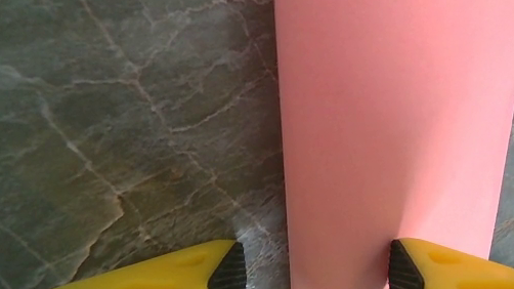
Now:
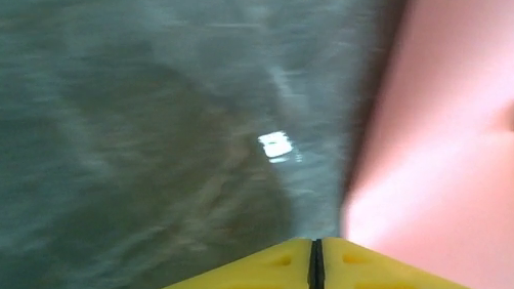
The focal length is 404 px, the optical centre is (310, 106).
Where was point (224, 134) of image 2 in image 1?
[100, 194]
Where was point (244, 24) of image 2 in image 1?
[116, 80]
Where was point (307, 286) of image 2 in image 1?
on the gripper
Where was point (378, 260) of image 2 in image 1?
on the gripper
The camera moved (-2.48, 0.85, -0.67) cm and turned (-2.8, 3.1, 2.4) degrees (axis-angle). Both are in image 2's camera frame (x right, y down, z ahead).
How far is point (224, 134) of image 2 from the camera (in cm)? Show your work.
In image 1: (100, 194)
Lens distortion: small
With the camera's turn undone = (100, 194) rotated by (2.8, -3.1, -2.4) degrees = (77, 185)
Parallax in x = 77 - 224 = -147 px
Pixels from centre = 77 - 310 = -233 px
Depth = (focal length × move right - pixels from centre × move ahead) / parallax = (404 × (-2.48) - (-233) × (-0.67)) / (-147) = (-1001.92 - 156.11) / (-147) = -1158.03 / (-147) = 7.9 cm
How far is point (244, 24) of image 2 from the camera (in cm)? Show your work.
In image 1: (116, 80)
Lens distortion: small
With the camera's turn undone = (116, 80) rotated by (2.8, -3.1, -2.4) degrees = (86, 68)
Parallax in x = 86 - 244 = -158 px
Pixels from centre = 86 - 310 = -224 px
Depth = (focal length × move right - pixels from centre × move ahead) / parallax = (404 × (-2.48) - (-224) × (-0.67)) / (-158) = (-1001.92 - 150.08) / (-158) = -1152 / (-158) = 7.3 cm
